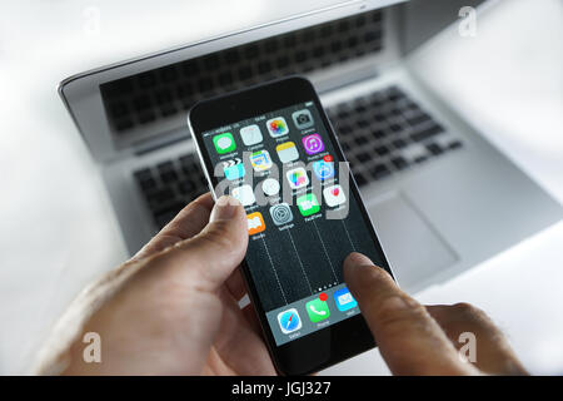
In camera coordinates, point (482,177) has a depth of 0.35 m.
The picture puts the black smartphone at (290,217) at a depth of 0.28 m.
The estimated distance from the black smartphone at (290,217) to point (482,177) is 0.13 m.
Point (402,307) lies at roughly 0.24 m from the camera.
The distance from the camera to point (144,337) is 0.23 m.
In this image, the depth of point (41,293) is roughly 0.29 m.
